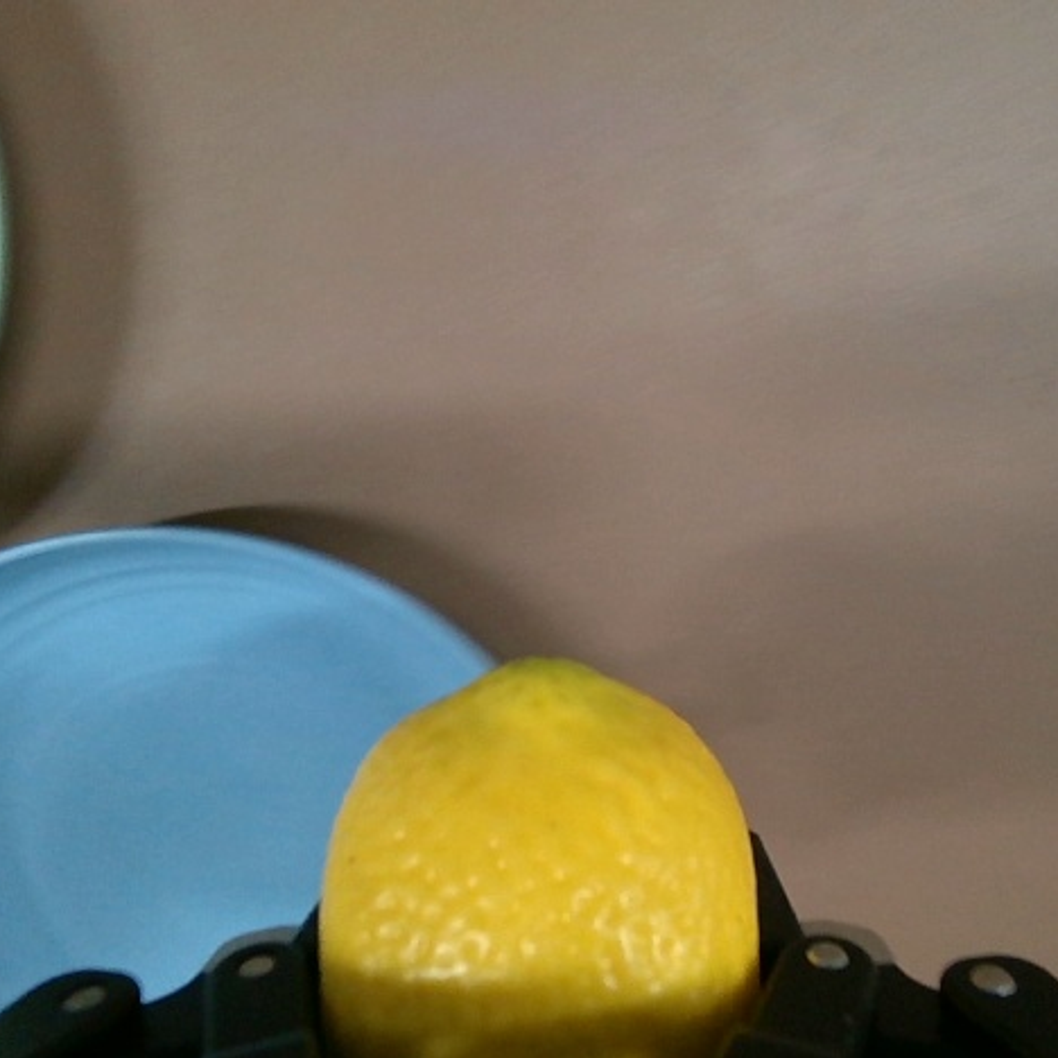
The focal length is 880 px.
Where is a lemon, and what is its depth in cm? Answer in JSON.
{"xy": [536, 914], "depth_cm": 10.0}
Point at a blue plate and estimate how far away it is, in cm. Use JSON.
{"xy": [141, 713], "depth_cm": 21.3}
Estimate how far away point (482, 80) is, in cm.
19.4
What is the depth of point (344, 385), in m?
0.21
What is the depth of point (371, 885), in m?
0.11
